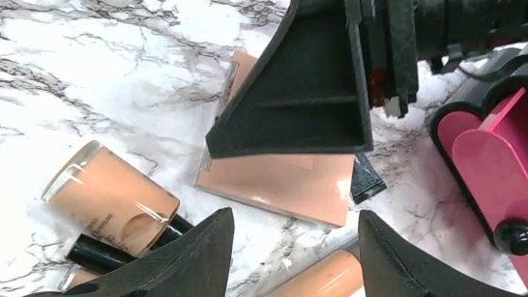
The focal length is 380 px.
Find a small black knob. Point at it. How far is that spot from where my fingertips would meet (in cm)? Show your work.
Where the fingertips would meet: pixel (295, 218), depth ≈ 14.9 cm
Small black knob: pixel (514, 233), depth ≈ 28.6 cm
Ahead = object depth − fingertip depth = 28.6 − 14.9 = 13.7 cm
Right of the fingertips ≈ 16.0 cm
Down from the fingertips ≈ 2.9 cm
Total distance = √(ahead² + right² + down²) = √(13.7² + 16.0² + 2.9²) = 21.3 cm
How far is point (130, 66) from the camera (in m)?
0.232
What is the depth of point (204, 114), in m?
0.254
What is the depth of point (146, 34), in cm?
24.4
